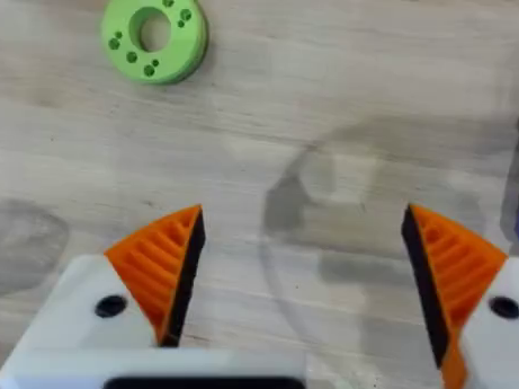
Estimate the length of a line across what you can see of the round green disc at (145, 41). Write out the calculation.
Physical size ≈ 9.0 cm
Edge pixels: (103, 41), (206, 41)
Size in pixels = 206 - 103 = 103 px
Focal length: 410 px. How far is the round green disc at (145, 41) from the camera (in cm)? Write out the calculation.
Depth = focal length * physical size / size in pixels = 410 * 9.0 / 103 = 35.8 cm
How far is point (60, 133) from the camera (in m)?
0.392
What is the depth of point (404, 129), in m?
0.367
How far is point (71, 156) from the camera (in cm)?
39.4
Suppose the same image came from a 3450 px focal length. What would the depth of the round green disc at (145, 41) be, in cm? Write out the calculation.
Depth = focal length * physical size / size in pixels = 3450 * 9.0 / 103 = 301.5 cm
